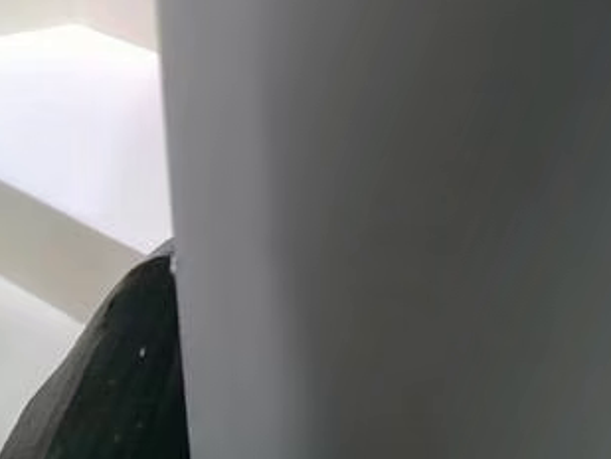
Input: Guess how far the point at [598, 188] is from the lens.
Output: Around 0.051 m.
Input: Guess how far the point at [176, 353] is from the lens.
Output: Around 0.065 m.
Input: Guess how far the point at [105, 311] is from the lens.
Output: Around 0.069 m.
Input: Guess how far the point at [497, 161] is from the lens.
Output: Around 0.051 m.
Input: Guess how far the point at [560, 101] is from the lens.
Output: Around 0.049 m.
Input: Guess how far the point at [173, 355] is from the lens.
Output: Around 0.065 m.
